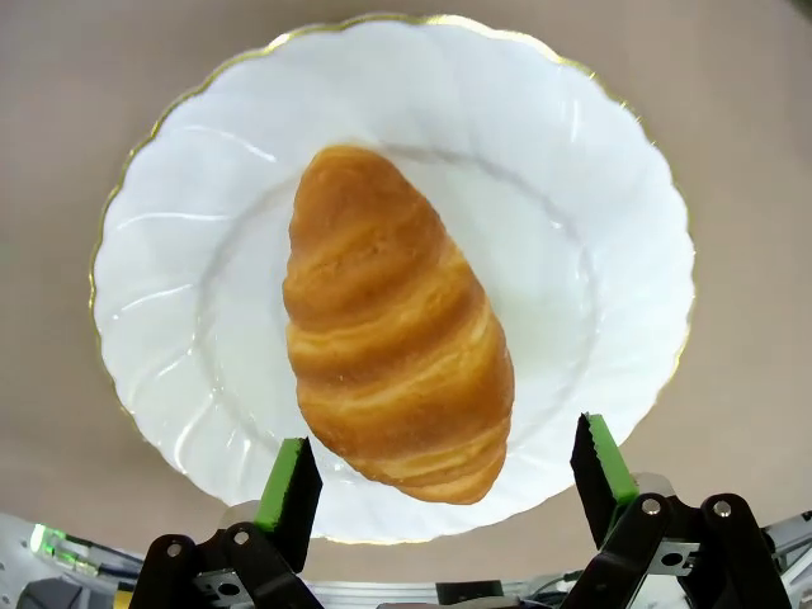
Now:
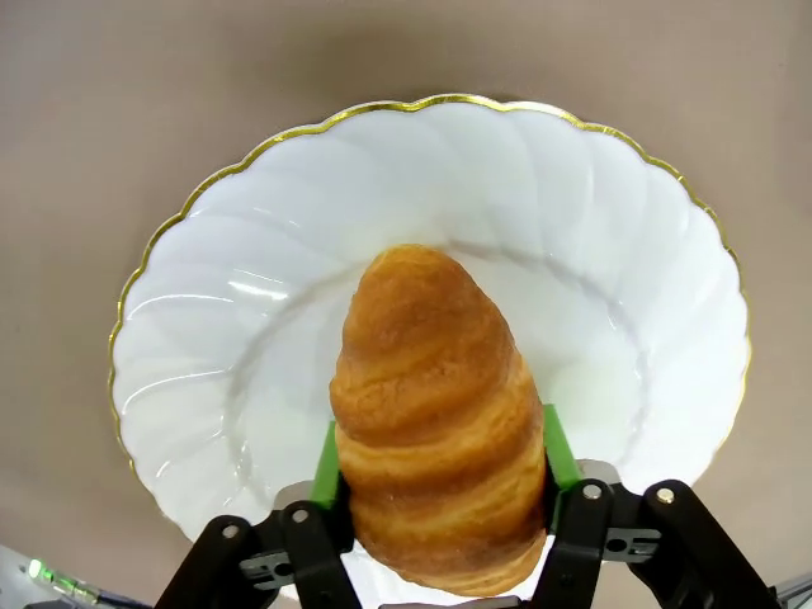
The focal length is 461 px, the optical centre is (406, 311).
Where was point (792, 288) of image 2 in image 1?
[742, 198]
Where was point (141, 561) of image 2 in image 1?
[131, 505]
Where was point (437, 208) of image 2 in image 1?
[369, 114]
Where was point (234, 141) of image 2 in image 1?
[197, 75]
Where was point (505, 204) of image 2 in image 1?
[431, 108]
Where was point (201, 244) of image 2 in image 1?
[169, 161]
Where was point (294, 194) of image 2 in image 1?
[247, 110]
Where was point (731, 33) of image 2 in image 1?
out of view
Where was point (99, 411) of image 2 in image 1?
[86, 342]
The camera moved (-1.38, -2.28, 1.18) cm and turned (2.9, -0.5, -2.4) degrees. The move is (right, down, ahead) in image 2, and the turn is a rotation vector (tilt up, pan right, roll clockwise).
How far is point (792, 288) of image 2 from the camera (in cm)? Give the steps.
Match in image 1: (742, 198)
Lens distortion: too large to triangulate
Depth ≈ 13.4 cm
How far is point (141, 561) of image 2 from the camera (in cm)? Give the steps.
Match in image 1: (131, 505)
Lens distortion: too large to triangulate
Depth ≈ 19.6 cm
